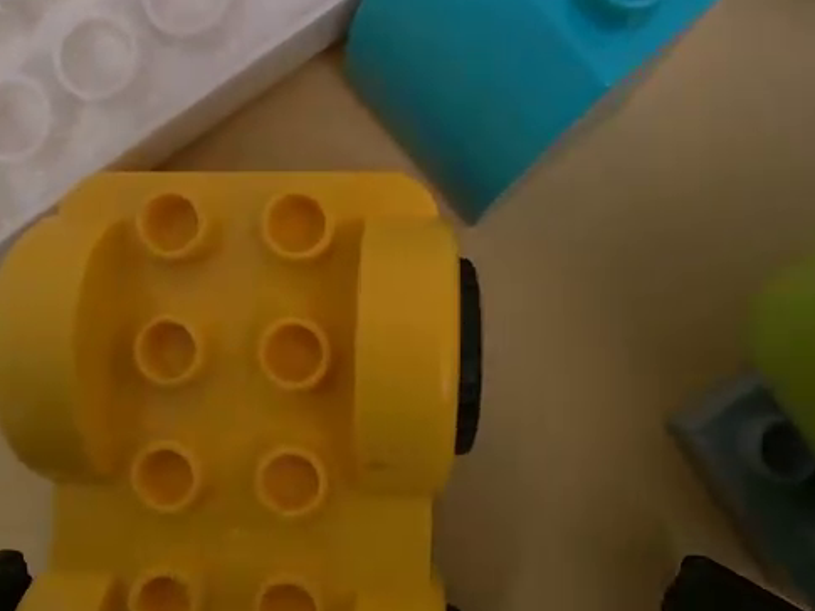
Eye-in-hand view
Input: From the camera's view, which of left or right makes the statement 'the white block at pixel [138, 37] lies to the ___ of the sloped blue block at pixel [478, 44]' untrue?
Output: right
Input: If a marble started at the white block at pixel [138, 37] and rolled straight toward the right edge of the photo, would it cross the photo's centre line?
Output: yes
